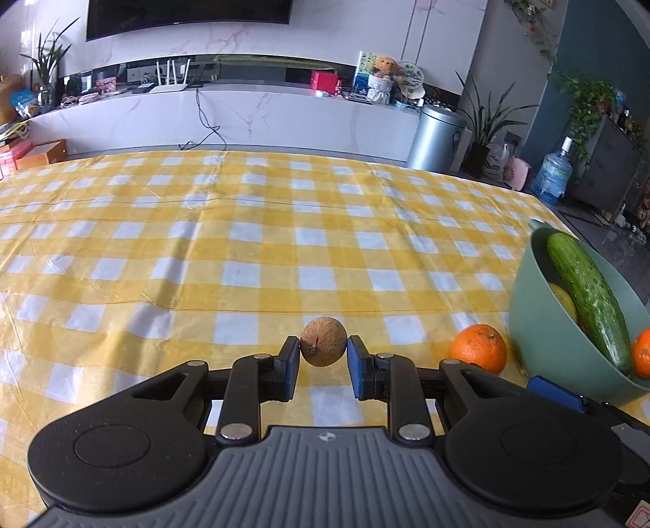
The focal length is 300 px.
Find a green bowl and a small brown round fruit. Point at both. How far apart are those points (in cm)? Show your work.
Green bowl: at (553, 349), depth ≈ 16.2 cm
Small brown round fruit: at (323, 338), depth ≈ 15.1 cm
Gap in the image plane ≈ 16.1 cm
Depth gap = 16.2 − 15.1 = 1.1 cm
Straight-line distance = √(gap in the image plane² + depth gap²) = √(16.1² + 1.1²) = 16.1 cm
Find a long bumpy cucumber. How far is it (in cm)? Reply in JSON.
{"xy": [583, 275], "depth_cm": 18.9}
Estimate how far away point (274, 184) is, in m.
0.360
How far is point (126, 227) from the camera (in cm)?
25.8
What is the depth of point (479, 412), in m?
0.060
